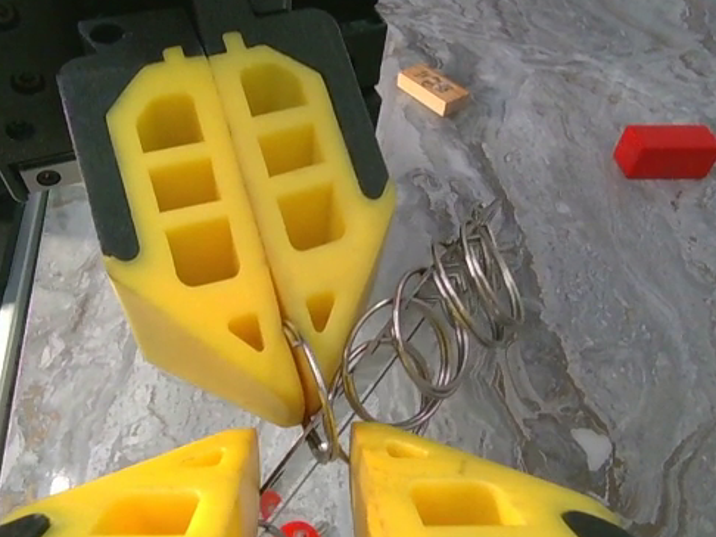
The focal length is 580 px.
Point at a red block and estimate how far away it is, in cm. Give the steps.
Position in the image: (669, 152)
Edge pixels: (668, 126), (668, 179)
Apparent size = 179 - 126 = 53 px
True size ≈ 3.9 cm
Depth = focal length × true size / apparent size = 580 × 3.9 / 53 = 42.7 cm
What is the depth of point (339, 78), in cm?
10.7
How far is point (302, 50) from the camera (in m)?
0.108
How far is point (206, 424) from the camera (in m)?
0.296
